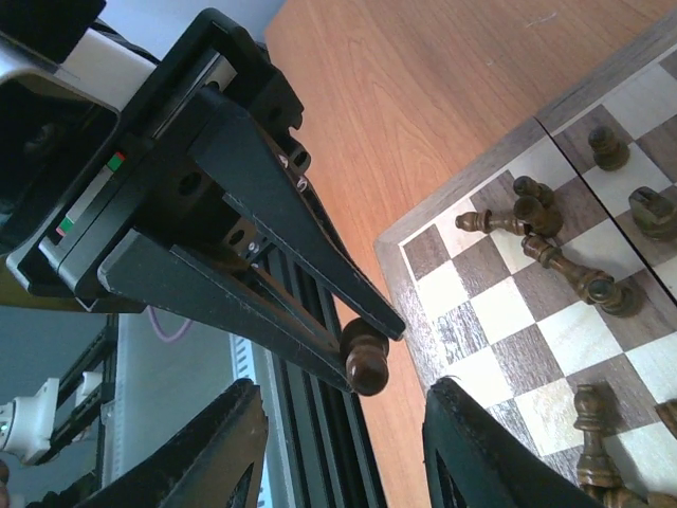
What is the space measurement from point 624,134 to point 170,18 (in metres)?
0.651

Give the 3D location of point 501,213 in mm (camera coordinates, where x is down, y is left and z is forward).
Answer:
(-25, -100, 255)

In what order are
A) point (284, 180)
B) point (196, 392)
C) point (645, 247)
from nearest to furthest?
point (284, 180)
point (645, 247)
point (196, 392)

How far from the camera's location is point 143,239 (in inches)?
4.38

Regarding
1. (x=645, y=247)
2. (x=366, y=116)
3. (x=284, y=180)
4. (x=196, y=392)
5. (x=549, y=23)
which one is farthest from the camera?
(x=196, y=392)

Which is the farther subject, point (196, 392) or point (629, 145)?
point (196, 392)

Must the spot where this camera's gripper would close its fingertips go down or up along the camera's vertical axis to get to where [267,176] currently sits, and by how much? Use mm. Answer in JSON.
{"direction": "up", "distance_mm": 55}

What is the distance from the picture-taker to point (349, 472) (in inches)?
13.16

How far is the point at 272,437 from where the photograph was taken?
39.6 centimetres

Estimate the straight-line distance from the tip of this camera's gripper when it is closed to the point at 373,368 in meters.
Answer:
0.013

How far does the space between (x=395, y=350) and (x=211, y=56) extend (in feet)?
0.822

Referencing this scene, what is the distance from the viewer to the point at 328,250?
0.375 feet

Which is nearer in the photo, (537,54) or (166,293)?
(166,293)

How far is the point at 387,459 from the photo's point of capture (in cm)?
30.0

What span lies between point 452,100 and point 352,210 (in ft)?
0.418

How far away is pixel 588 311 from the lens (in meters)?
0.209

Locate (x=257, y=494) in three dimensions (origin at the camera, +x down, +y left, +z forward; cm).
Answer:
(4.9, 1.7, 8.4)

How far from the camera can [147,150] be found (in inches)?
4.51

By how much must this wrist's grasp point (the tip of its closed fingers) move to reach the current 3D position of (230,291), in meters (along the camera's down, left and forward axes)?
(-0.023, 0.031, 0.019)

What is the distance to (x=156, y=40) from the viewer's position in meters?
0.648

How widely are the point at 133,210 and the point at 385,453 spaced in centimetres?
26.3

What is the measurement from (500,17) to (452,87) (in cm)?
6.1

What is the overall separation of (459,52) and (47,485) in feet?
3.855

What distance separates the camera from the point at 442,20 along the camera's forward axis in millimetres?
365

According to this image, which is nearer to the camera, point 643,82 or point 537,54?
point 643,82

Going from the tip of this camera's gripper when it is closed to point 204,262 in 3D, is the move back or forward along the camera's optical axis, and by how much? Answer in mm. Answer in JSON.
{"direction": "forward", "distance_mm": 20}

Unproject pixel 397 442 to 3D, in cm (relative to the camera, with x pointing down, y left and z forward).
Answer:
(13.7, -4.2, 29.8)
